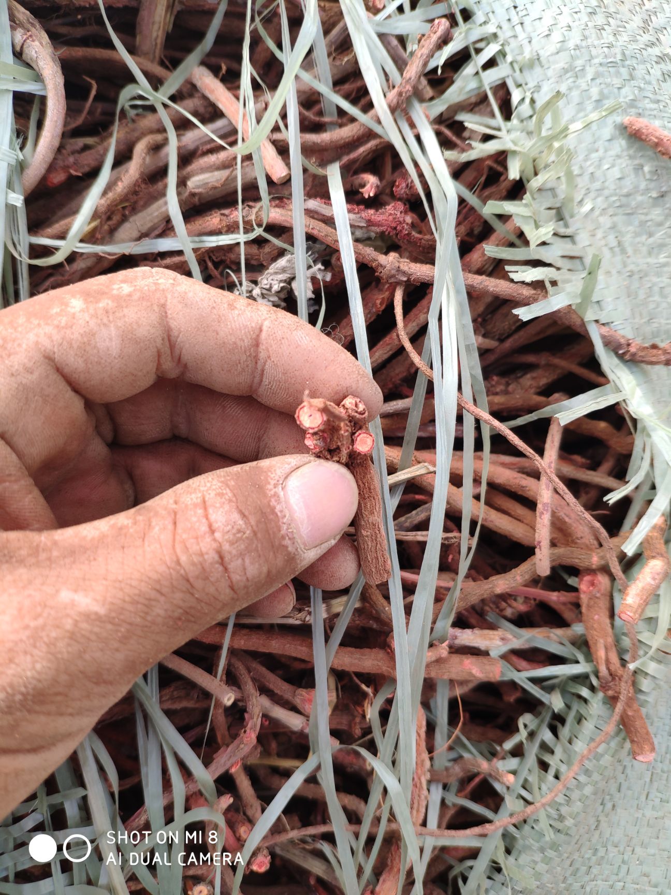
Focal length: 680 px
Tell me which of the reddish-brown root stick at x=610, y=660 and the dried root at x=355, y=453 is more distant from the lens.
The farther one is the reddish-brown root stick.
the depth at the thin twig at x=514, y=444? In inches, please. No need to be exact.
I'd estimate 6 in.
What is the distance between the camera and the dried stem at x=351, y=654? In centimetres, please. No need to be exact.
Close to 16 cm.
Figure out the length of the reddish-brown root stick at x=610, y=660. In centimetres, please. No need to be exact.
It's 5 cm long.
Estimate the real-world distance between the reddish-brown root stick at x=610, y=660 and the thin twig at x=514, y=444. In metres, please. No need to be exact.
Looks like 0.06 m.
